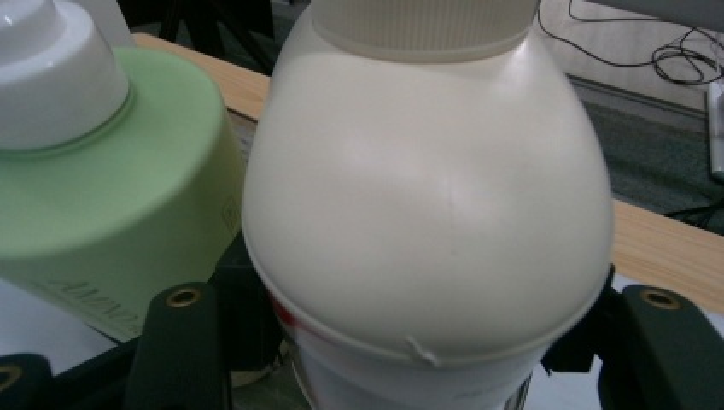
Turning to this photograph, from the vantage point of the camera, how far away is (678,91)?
138.2cm

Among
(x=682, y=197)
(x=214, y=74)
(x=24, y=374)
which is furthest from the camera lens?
(x=682, y=197)

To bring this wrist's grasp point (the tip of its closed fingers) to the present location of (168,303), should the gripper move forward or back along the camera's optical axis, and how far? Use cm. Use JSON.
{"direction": "back", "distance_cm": 4.5}

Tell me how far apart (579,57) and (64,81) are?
1.798 meters

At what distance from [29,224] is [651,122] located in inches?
64.90

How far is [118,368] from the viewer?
6.6cm

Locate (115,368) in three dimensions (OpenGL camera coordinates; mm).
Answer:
(-44, -29, -66)

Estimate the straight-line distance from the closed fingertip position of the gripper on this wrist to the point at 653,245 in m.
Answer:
0.318

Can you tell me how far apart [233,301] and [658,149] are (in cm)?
153.6

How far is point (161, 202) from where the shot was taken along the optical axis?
9.2 centimetres

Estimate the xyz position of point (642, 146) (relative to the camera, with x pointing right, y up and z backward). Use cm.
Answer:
(93.7, 19.4, -122.5)

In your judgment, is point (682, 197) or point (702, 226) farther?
point (682, 197)

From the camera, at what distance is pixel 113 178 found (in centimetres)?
9.1

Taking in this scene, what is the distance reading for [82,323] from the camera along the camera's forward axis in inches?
10.02

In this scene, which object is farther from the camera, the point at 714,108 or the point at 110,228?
the point at 714,108

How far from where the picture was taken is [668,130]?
4.156ft

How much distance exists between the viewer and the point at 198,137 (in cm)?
10.0

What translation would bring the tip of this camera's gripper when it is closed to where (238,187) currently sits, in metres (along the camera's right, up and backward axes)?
(-0.049, 0.012, -0.010)

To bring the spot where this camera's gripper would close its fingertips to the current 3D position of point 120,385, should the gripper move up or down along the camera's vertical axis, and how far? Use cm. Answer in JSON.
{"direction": "down", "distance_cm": 2.6}

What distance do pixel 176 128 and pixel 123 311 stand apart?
0.195 feet

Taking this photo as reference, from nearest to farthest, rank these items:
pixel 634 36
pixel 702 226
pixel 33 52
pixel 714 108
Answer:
pixel 33 52, pixel 702 226, pixel 714 108, pixel 634 36

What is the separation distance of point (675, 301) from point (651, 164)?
4.665 feet

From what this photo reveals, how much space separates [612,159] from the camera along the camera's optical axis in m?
1.192

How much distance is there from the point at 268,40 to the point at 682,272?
5.082 ft

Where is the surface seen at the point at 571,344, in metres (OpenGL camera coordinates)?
(0.044, -0.029, -0.077)

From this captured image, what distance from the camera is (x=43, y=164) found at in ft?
0.296

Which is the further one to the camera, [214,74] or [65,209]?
[214,74]
